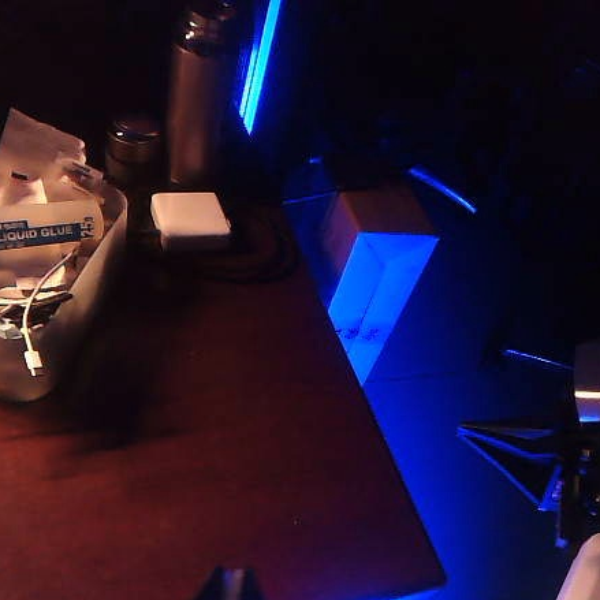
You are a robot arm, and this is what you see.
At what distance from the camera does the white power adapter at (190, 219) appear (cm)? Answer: 71.2 cm
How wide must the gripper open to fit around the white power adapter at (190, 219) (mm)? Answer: 84 mm
